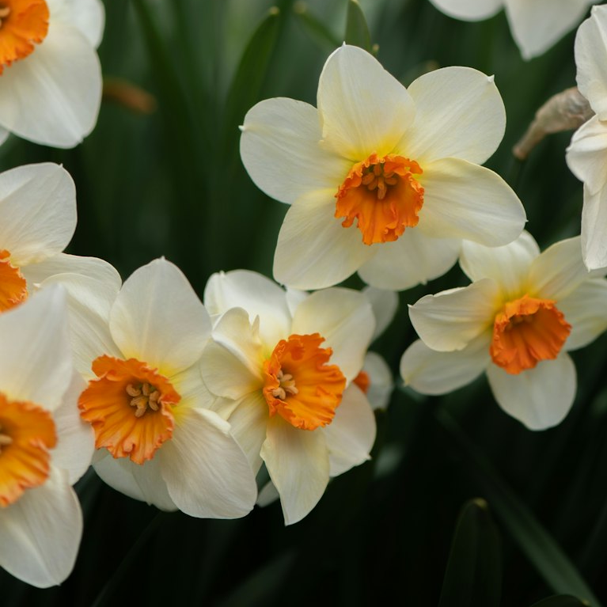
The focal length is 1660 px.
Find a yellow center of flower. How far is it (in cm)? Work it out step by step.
Location: (129, 407)
Edge pixels: (105, 354), (149, 460)
Span in pixels = √((149 - 105)² + (460 - 354)²) = 115 px
Real span ≈ 2.8 cm
Distance from the camera = focal length · real span / span in pixels = 1660 · 2.8 / 115 = 40.4 cm
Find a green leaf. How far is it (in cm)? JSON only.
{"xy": [536, 544], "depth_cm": 46.3}
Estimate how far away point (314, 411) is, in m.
0.410
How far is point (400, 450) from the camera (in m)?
0.498
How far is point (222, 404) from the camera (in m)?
0.412
